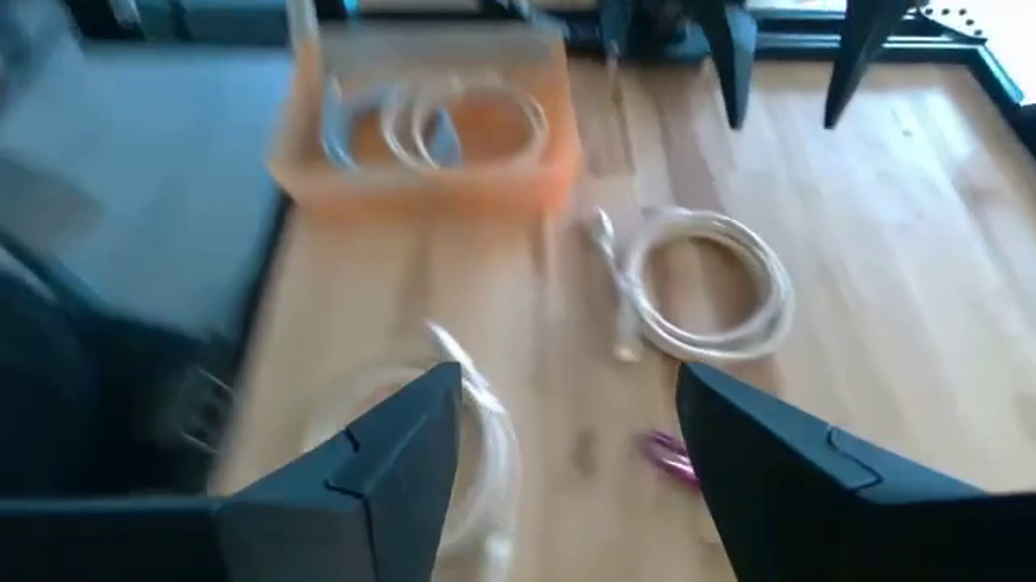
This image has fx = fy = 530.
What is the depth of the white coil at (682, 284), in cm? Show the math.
Actual size ≈ 14.6 cm
Opposite edges: (615, 286), (790, 282)
Apparent size = √((790 − 615)² + (286 − 282)²) = 175 px
Depth = focal length × actual size / apparent size = 530 × 14.6 / 175 = 44.2 cm
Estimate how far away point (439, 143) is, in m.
0.463
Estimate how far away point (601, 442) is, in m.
0.373
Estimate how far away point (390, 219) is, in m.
0.474
